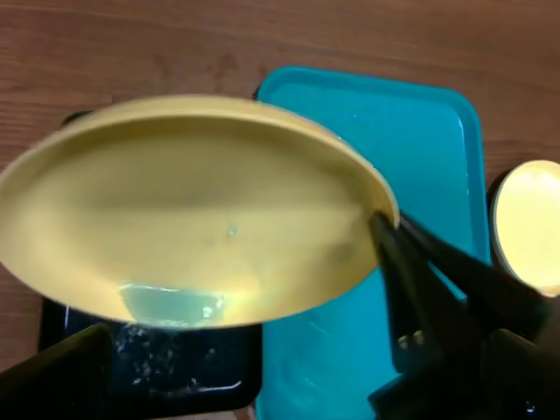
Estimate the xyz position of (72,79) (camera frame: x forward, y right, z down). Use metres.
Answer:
(0.391, -0.208, -0.131)

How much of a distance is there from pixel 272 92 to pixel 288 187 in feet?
0.93

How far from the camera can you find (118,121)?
13.4 centimetres

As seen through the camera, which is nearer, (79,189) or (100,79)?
(79,189)

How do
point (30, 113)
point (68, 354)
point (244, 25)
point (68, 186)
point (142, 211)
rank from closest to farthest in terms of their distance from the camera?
1. point (68, 354)
2. point (68, 186)
3. point (142, 211)
4. point (30, 113)
5. point (244, 25)

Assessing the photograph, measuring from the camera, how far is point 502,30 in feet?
1.80

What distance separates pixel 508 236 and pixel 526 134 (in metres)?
0.16

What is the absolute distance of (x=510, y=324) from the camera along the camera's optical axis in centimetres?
13.8

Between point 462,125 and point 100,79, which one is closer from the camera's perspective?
point 100,79

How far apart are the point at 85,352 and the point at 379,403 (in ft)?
0.45

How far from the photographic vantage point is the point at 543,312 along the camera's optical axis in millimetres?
137

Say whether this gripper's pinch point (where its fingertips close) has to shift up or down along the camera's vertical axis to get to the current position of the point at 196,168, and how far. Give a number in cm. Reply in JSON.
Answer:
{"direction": "up", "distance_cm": 5.2}

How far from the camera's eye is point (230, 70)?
1.424 feet

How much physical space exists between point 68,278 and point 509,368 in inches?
7.77

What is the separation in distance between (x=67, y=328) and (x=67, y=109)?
0.21 m

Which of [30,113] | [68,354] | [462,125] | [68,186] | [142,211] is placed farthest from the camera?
[462,125]

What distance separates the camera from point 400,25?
0.50 metres

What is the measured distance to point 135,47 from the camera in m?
0.41

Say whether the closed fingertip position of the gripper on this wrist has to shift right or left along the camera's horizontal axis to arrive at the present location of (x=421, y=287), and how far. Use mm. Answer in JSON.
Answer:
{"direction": "right", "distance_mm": 55}

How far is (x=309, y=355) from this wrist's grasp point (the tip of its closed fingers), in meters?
0.34

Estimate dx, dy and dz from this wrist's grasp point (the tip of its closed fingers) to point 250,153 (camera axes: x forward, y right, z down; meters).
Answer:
(0.070, -0.017, -0.058)

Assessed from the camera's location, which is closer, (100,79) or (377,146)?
(100,79)

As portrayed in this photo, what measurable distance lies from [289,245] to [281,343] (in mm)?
222

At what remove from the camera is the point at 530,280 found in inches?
19.03

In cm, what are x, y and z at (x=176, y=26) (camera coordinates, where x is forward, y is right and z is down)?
(42.6, -11.4, -20.4)

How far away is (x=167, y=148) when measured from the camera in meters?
0.16

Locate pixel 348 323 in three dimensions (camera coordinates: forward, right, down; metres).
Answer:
(0.421, 0.077, 0.128)
